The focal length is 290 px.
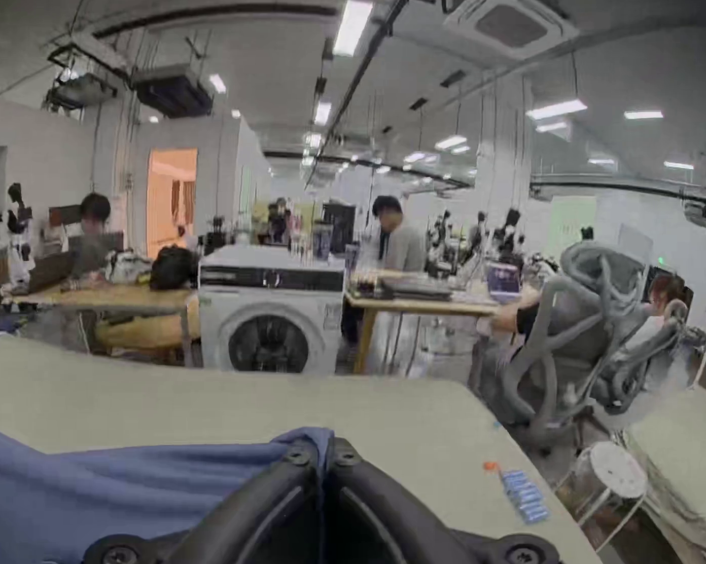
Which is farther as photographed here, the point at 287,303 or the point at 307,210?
the point at 307,210

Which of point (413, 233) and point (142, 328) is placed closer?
point (142, 328)

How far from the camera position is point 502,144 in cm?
542.0

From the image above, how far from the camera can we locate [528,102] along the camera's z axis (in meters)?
5.249

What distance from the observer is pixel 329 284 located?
1139 mm

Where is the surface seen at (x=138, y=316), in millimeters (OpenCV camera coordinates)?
(-1290, 180, 1410)

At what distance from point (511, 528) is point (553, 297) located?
0.729 meters

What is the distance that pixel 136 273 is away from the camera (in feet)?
3.277

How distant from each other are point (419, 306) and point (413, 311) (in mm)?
33

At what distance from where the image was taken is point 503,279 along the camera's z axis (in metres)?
1.587

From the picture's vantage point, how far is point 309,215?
7.353m

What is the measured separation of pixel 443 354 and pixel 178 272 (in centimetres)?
220.8

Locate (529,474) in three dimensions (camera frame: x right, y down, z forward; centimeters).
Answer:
(44.0, 43.4, 50.2)

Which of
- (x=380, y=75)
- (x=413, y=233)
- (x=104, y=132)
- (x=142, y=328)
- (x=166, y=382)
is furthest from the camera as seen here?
(x=380, y=75)

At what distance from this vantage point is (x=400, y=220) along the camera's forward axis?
6.872 ft

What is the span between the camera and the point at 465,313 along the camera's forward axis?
4.109ft

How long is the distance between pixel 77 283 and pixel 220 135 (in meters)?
5.355

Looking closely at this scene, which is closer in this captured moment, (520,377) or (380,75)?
(520,377)

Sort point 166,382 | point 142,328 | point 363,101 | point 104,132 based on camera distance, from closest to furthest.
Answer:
point 166,382 < point 142,328 < point 104,132 < point 363,101

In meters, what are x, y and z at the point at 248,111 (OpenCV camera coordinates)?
(-2.670, -4.749, 6.719)

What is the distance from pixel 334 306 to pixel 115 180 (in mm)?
5770

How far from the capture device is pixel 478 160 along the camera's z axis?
599.5cm

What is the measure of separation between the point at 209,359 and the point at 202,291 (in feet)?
1.006
